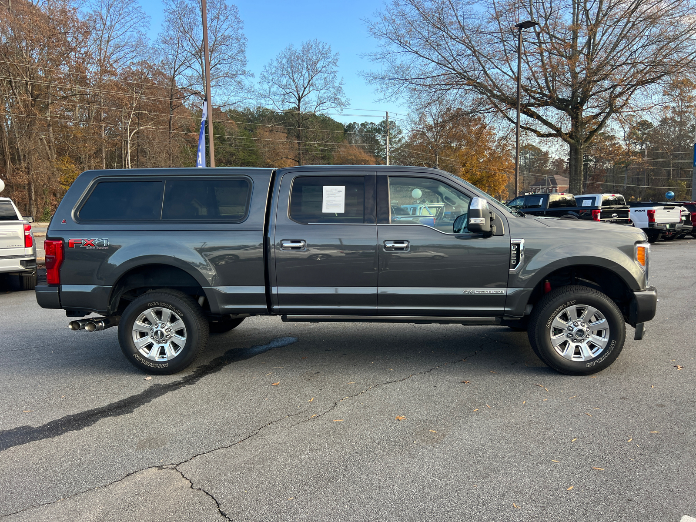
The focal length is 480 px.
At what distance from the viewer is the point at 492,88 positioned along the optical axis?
79.8ft

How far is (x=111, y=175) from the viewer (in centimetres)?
485

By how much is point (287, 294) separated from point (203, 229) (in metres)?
1.04

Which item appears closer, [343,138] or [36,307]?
[36,307]

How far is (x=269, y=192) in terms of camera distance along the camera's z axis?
15.6 feet

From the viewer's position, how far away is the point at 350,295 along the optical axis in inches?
182

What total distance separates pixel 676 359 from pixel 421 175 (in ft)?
10.8

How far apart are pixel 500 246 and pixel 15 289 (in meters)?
10.2

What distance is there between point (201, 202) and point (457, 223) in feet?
8.38

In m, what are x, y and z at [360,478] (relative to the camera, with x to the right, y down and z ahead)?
(0.08, 1.30, 2.85)

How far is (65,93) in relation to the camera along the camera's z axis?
34000 mm

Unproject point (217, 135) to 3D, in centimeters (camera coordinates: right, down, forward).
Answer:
(-1349, -1304, 4922)

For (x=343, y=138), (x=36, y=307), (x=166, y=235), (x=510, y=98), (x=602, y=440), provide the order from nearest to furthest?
1. (x=602, y=440)
2. (x=166, y=235)
3. (x=36, y=307)
4. (x=510, y=98)
5. (x=343, y=138)

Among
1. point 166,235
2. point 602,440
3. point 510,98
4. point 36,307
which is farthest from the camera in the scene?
point 510,98

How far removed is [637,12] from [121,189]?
26527 mm

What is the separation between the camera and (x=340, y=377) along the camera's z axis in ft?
15.1

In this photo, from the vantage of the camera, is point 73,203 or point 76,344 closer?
point 73,203

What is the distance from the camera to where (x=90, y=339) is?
615 cm

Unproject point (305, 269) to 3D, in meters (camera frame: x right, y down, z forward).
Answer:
(-0.41, 0.09, 4.60)

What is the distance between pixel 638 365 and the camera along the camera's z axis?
4.81m

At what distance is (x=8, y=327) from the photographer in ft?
22.1

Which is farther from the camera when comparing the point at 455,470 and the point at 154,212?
the point at 154,212

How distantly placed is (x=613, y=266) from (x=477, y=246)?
4.15 feet
